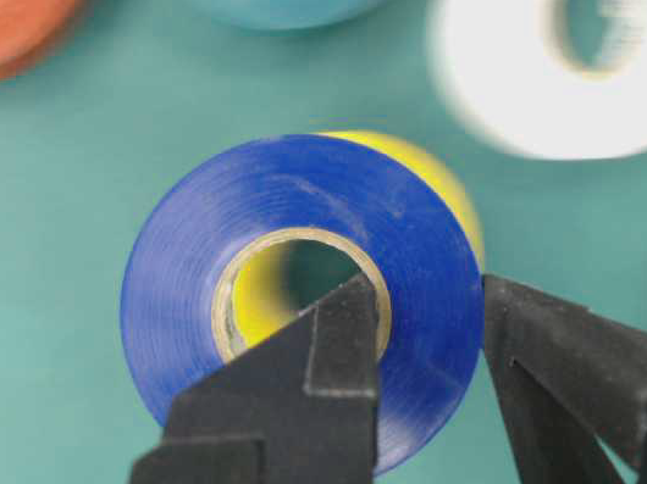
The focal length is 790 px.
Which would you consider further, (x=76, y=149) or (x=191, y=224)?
(x=76, y=149)

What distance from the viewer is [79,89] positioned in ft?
0.720

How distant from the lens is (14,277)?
0.221 meters

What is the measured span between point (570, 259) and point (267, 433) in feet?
0.581

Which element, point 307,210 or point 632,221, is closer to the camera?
point 307,210

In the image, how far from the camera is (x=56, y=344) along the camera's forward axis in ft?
0.735

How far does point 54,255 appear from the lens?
0.222 meters

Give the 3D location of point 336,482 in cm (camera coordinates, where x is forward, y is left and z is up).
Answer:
(7.5, -0.1, -2.3)

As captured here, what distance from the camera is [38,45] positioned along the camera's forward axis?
0.711 ft

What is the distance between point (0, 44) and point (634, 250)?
18.8cm

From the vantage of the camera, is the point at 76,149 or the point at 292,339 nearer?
the point at 292,339

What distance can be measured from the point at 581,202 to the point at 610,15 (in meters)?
0.054

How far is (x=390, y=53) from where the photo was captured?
229 millimetres

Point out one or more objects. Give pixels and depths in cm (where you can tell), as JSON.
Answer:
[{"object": "white roll", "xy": [564, 56], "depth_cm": 23.0}, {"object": "yellow roll", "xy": [448, 196]}]

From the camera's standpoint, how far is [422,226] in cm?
15.3

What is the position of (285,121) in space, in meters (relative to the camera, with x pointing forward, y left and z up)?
(0.227, 0.011, 0.034)

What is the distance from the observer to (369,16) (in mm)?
227

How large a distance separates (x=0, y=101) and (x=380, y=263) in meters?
0.126
